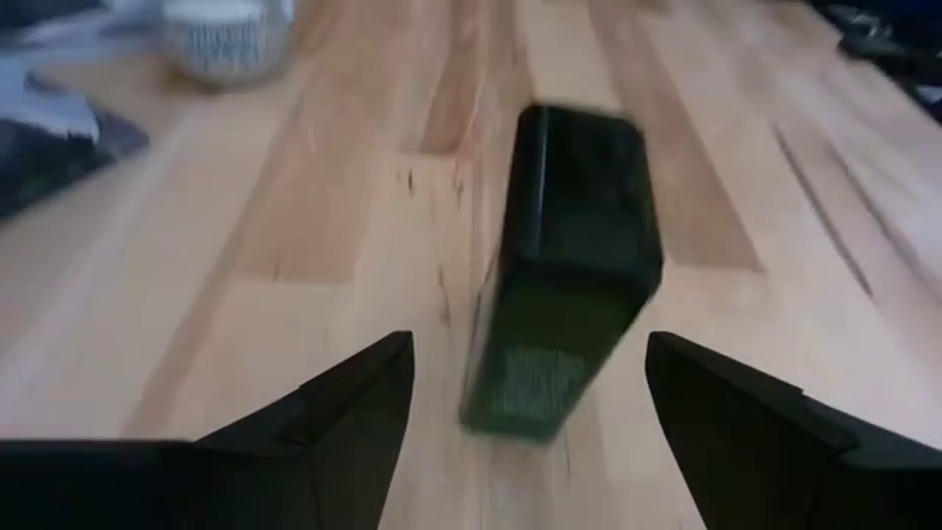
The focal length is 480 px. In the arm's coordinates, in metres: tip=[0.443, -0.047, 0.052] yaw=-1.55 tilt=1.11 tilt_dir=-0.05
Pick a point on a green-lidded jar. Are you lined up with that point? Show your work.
Green-lidded jar: at (574, 274)
Spot straight below the gripper: (519, 352)
Offset right in the picture ≈ 0.008 m
Offset up in the picture ≈ 0.004 m
Picture right, in the arm's axes = (cos(yaw), sin(yaw)) = (cos(-1.55), sin(-1.55)) = (0.021, -1.000)
Picture up, in the arm's axes = (-sin(yaw), cos(yaw)) = (1.000, 0.021)
Move = offset right × picture right + offset up × picture up = 0.008 × (0.021, -1.000) + 0.004 × (1.000, 0.021) = (0.004, -0.008) m
Target = tip + move = (0.443, -0.047) + (0.004, -0.008) = (0.447, -0.055) m
Distance to move = √(0.004² + (-0.008)²) = 0.009 m
Lined up (within 0.02 m)? 0.009 < 0.02, so yes
